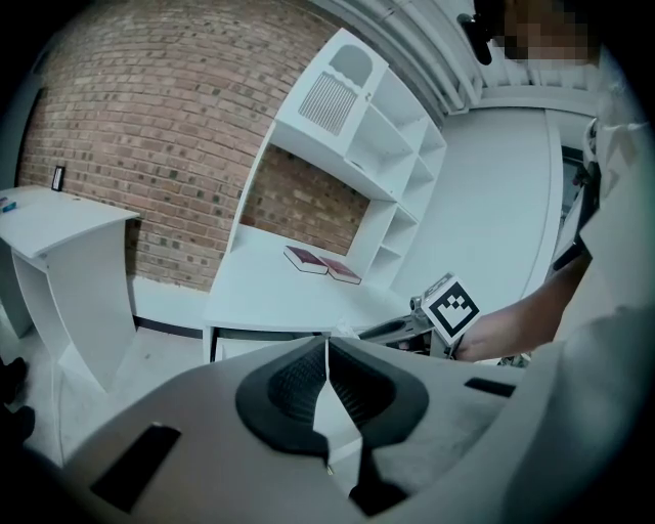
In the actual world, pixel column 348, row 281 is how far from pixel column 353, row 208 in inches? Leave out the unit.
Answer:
21.1
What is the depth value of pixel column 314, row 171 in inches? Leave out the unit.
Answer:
32.8
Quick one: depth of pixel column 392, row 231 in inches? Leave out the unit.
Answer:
43.4
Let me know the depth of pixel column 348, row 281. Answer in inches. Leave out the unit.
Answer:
31.9
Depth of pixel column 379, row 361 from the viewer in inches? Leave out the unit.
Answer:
2.6
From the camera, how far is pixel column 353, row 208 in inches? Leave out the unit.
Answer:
40.9
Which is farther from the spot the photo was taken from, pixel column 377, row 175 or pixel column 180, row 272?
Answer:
pixel column 377, row 175
